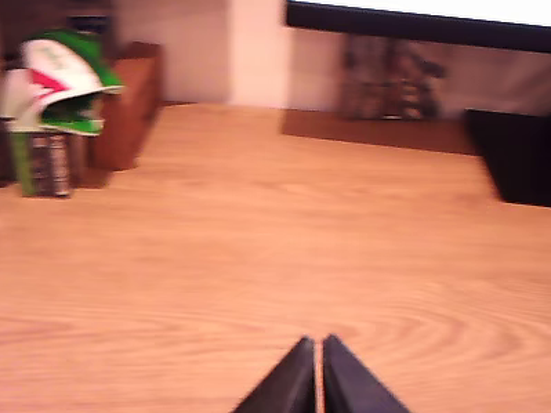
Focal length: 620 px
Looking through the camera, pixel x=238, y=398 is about 281mm away.
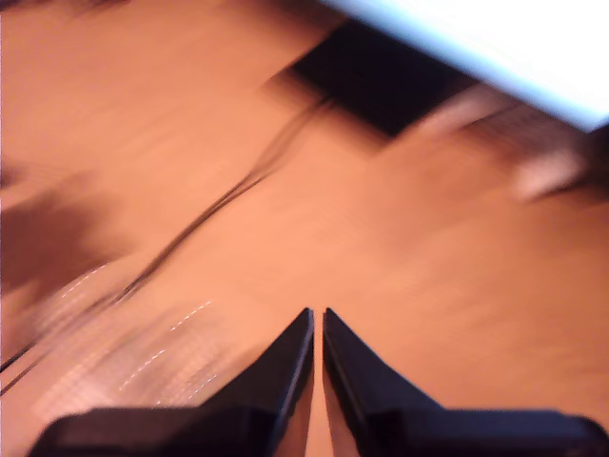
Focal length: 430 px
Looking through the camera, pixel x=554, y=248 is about 447mm away.
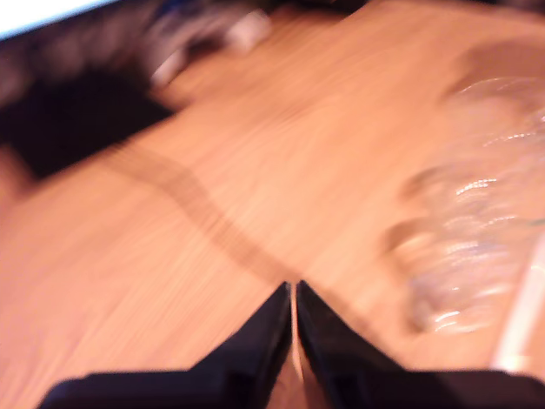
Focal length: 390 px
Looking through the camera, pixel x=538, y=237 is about 296mm away.
